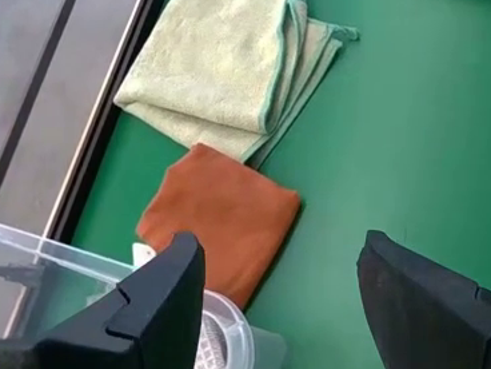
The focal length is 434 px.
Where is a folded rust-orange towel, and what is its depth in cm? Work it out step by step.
Position in the image: (219, 218)
Edge pixels: (159, 189), (278, 255)
Apparent size = sqrt((278 - 159)**2 + (255 - 189)**2) = 136 px
True size ~ 12.2 cm
Distance from the camera = focal length * true size / apparent size = 434 * 12.2 / 136 = 38.9 cm
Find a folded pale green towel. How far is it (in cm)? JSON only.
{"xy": [215, 60], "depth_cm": 46.5}
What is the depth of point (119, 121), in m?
0.52
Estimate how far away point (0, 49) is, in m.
2.28
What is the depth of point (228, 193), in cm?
38.8
